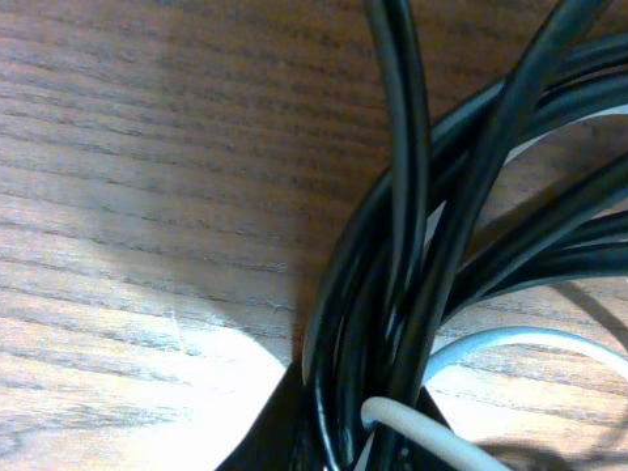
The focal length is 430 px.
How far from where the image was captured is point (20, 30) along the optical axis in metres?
0.067

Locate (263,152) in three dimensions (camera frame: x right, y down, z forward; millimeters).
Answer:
(-8, -14, 73)

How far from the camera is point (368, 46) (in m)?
0.064

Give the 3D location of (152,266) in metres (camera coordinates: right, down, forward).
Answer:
(-0.031, 0.006, 0.085)

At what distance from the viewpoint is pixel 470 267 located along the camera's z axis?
78 mm

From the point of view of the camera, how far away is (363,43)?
6.4cm

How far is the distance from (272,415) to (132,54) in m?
0.061

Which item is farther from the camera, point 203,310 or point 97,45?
point 203,310

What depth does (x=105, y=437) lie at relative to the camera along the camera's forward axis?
10.9cm

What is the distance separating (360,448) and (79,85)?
80mm

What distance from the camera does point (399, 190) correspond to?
0.225 feet

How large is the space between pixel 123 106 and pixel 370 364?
2.42 inches

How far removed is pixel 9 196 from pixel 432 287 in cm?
7.6

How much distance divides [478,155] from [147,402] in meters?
0.091

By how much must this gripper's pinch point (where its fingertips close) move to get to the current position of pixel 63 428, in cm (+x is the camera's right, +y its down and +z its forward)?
(-6.8, 1.3, 1.3)

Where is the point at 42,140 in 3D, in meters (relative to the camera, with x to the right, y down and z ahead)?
(-0.045, -0.016, 0.074)

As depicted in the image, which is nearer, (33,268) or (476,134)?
(476,134)

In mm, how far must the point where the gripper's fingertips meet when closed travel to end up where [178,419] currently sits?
43

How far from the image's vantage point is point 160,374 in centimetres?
9.8

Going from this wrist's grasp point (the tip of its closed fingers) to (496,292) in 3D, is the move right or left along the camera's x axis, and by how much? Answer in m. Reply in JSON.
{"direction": "right", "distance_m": 0.028}

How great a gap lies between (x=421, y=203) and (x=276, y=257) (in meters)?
0.030

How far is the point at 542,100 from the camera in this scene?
65 millimetres

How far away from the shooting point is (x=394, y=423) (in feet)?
0.219

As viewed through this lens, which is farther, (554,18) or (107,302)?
(107,302)
